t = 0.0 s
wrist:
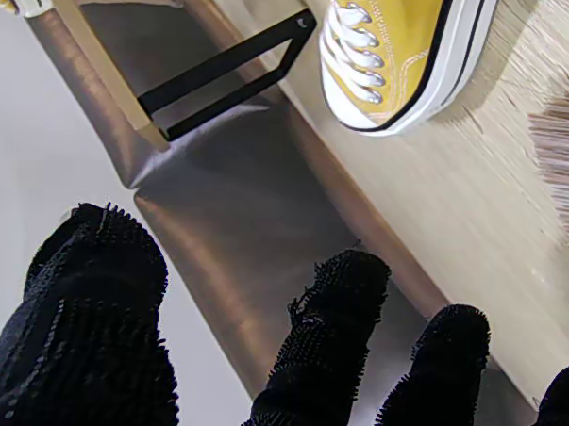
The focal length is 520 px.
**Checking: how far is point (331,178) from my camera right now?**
22.2 inches

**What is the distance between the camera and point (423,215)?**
16.6 inches

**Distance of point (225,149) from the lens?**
23.5 inches

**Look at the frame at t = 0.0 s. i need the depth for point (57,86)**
25.8 inches

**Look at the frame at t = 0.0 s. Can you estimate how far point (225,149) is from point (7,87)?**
11.0 inches

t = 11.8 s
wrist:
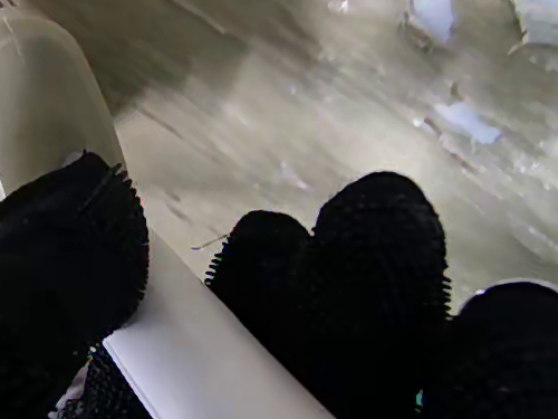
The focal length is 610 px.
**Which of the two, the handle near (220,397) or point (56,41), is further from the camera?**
point (56,41)

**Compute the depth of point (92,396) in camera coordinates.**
4.3 inches

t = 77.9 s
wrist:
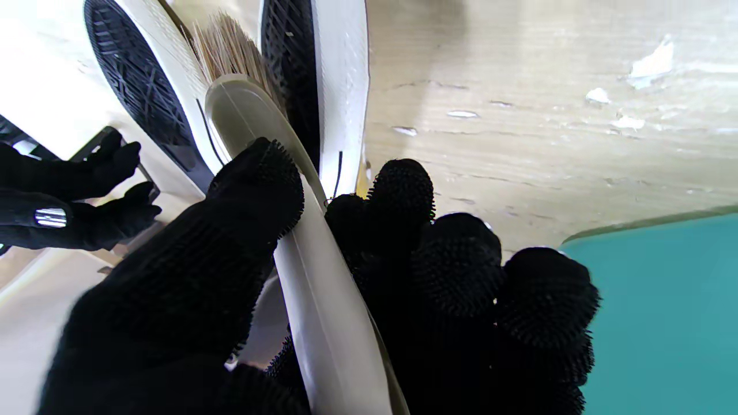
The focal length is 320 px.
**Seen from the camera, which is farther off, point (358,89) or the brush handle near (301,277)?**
point (358,89)

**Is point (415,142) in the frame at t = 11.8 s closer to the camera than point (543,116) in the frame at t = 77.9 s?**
yes

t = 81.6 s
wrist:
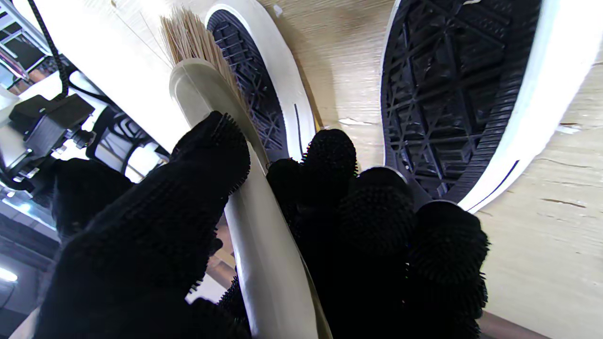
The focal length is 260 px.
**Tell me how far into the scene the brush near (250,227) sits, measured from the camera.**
3.4 inches

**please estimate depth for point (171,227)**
2.4 inches

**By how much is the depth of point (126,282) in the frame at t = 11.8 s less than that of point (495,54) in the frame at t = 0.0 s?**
5.4 inches

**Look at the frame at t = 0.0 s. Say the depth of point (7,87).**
26.2 inches

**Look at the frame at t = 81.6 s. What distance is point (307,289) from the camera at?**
3.2 inches

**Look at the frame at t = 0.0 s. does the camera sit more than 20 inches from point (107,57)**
no

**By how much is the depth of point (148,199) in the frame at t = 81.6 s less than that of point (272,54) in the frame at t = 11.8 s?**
2.9 inches

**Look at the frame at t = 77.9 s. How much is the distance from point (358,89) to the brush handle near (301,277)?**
4.4 inches

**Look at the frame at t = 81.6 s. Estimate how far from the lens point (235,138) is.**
3.5 inches

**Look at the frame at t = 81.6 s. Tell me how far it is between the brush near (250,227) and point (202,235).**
0.8 inches

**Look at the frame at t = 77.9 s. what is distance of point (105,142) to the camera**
17.0 inches

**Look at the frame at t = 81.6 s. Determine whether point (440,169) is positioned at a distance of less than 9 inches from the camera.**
yes

